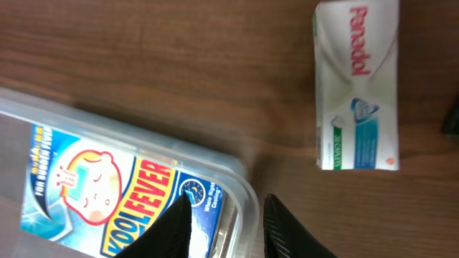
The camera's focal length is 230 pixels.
What distance lies between the white Panadol box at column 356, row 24 and the tips of the gripper? Report lengths in centimeters. No need to be exact. Answer in JSON. Answer: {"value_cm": 15}
can u tell if the container at column 32, row 115 is left or right of gripper
Answer in JSON. Answer: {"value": "left"}
How deep is the container at column 32, row 115 relative to the fingertips, in the gripper's pointing direction? Report lengths in centimeters. No need to be exact. Answer in JSON. Answer: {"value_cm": 15}
